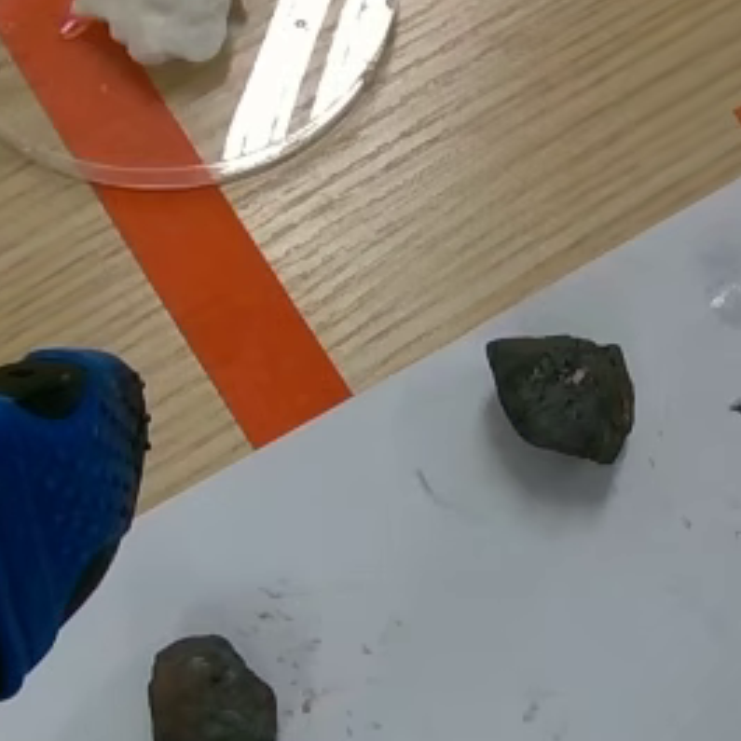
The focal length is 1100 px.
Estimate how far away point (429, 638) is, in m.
0.19
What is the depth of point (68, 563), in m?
0.10
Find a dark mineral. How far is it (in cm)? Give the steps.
Pixel: (211, 703)
Opposite edges: (155, 734), (275, 734)
Span in pixels = 275 − 155 = 120 px
Real span ≈ 1.8 cm
Distance = focal length × real span / span in pixels = 1100 × 1.8 / 120 = 16.5 cm
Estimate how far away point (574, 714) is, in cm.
18.7
